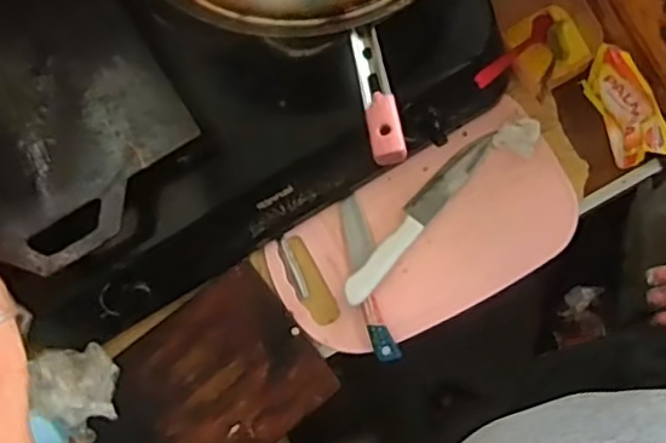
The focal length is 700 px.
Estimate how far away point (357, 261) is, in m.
0.756
